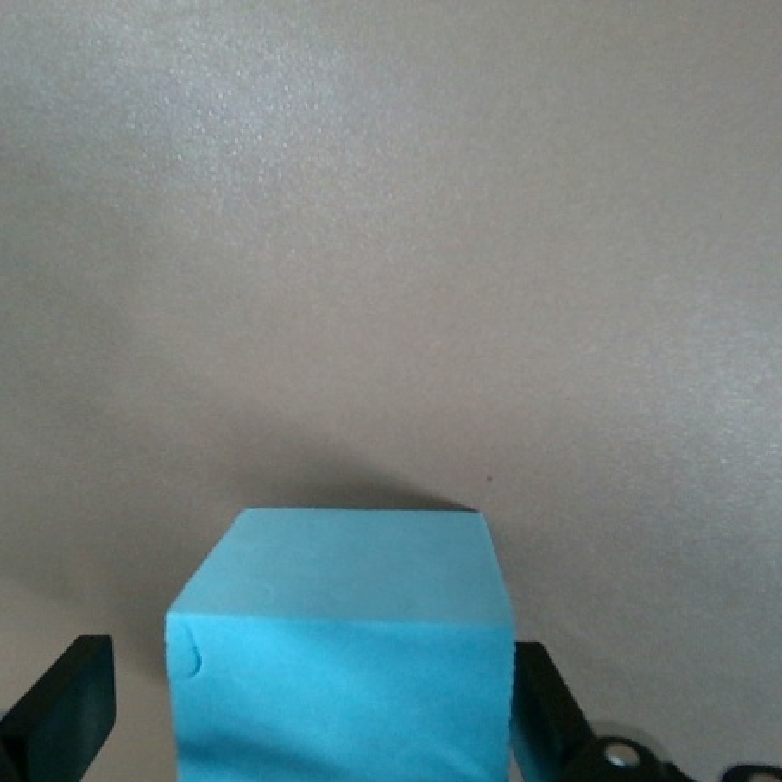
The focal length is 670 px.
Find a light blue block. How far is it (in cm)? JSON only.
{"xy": [339, 639], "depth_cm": 11.6}
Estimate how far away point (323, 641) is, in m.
0.116
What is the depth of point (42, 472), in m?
0.180
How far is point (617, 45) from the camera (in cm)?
14.9
